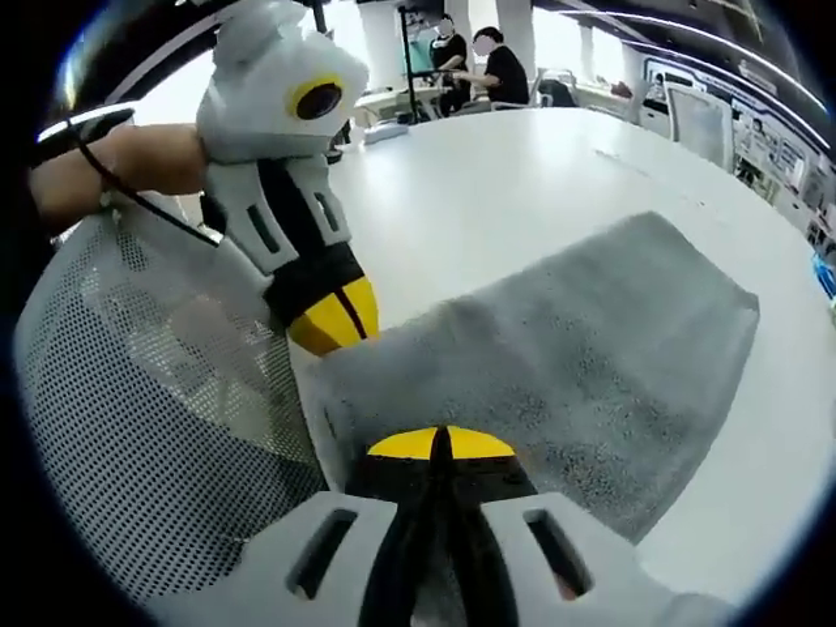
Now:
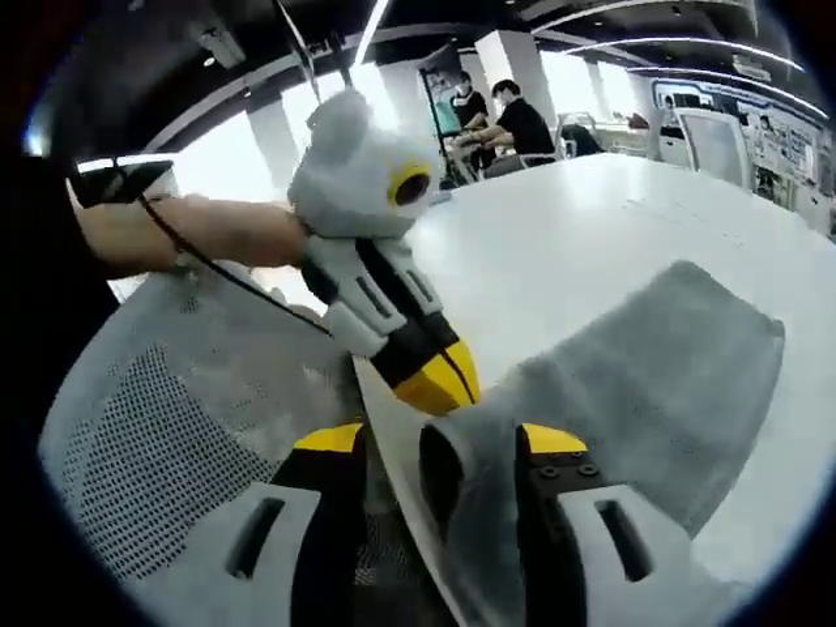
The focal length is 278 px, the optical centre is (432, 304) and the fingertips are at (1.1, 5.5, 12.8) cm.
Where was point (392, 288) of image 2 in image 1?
[292, 216]
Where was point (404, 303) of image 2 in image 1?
[303, 234]
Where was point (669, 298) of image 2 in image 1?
[631, 245]
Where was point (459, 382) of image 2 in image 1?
[350, 323]
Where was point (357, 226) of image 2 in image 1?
[255, 146]
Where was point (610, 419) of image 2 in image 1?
[553, 372]
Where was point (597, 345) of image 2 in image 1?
[544, 285]
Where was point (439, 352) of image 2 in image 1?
[334, 289]
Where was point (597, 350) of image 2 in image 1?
[543, 291]
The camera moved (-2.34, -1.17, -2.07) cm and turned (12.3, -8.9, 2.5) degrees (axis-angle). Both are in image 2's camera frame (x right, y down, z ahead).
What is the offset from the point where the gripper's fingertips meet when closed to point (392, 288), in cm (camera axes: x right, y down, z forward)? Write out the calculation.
Match in image 1: (292, 216)
Lens distortion: too large to triangulate
Estimated depth: about 16.8 cm
Right of the camera = (x - centre x) * depth / focal length = (392 - 432) * 16.8 / 278 = -2.4 cm
Down from the camera = (y - centre y) * depth / focal length = (288 - 304) * 16.8 / 278 = -1.0 cm
From the fingertips = (right, down, depth) - fingertips = (-2.4, -1.0, 16.8) - (1.1, 5.5, 12.8) = (-3.5, -6.5, 4.0) cm
Would the fingertips close on that exact spot? no
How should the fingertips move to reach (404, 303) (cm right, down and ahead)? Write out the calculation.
Match in image 1: (303, 234)
Lens distortion: too large to triangulate
Estimated depth: about 16.5 cm
Right of the camera = (x - centre x) * depth / focal length = (404 - 432) * 16.5 / 278 = -1.7 cm
Down from the camera = (y - centre y) * depth / focal length = (303 - 304) * 16.5 / 278 = -0.1 cm
From the fingertips = (right, down, depth) - fingertips = (-1.7, -0.1, 16.5) - (1.1, 5.5, 12.8) = (-2.8, -5.6, 3.7) cm
Would the fingertips close on that exact spot? no
